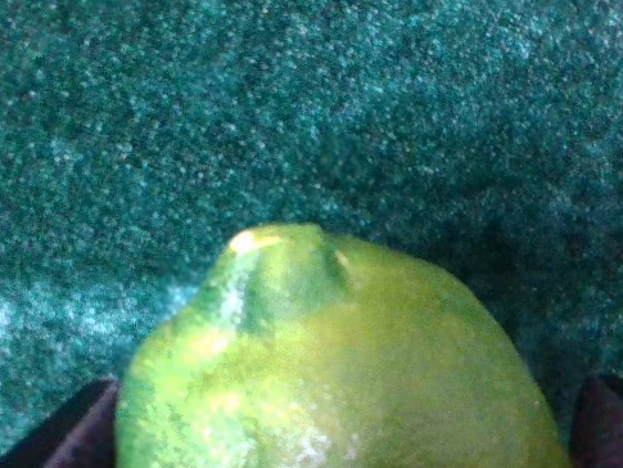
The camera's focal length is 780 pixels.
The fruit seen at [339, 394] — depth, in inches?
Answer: That's 3 in.
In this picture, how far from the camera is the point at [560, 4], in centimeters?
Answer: About 13 cm.
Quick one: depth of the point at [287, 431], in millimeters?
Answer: Roughly 86 mm.
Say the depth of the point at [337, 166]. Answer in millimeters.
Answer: 133 mm from the camera.
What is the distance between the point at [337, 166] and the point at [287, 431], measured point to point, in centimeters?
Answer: Around 6 cm, point to point.
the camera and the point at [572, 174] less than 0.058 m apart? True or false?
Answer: false
